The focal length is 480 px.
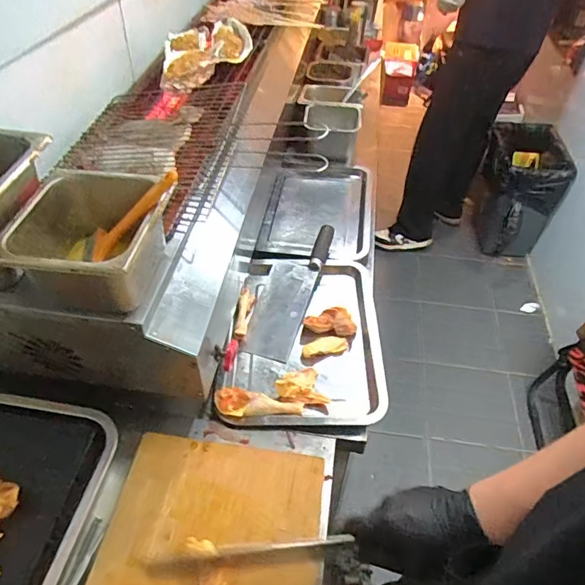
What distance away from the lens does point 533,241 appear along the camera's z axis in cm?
194.6

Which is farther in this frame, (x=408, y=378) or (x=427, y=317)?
(x=427, y=317)

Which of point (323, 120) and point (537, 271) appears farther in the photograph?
point (537, 271)

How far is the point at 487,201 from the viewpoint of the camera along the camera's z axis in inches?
72.30

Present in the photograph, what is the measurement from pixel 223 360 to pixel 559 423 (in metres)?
1.257

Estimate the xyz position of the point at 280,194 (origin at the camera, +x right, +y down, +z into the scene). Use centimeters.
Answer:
(-2.9, -23.0, 111.9)

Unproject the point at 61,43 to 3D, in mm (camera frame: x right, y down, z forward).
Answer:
(-489, -525, 1012)

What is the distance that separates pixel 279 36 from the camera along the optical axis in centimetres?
123.1

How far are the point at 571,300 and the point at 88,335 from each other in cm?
203.0

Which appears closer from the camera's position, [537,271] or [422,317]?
[422,317]

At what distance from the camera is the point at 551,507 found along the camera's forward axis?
0.376 metres

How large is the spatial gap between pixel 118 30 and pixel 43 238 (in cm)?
65.4

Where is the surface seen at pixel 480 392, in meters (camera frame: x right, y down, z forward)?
(0.615, 0.329, 1.570)

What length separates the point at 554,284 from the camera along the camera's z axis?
2015 mm

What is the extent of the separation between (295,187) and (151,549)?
79.6cm

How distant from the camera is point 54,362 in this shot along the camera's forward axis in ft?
2.096

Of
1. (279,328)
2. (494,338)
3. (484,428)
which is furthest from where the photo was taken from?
(494,338)

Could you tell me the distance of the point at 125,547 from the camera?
58.0 cm

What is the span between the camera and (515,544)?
38.4cm

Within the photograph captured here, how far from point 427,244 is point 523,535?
5.626ft

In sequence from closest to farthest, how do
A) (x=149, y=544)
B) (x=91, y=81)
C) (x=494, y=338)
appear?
(x=149, y=544) < (x=91, y=81) < (x=494, y=338)

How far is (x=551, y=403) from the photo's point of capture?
1478mm

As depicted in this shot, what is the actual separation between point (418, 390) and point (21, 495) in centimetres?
127.9
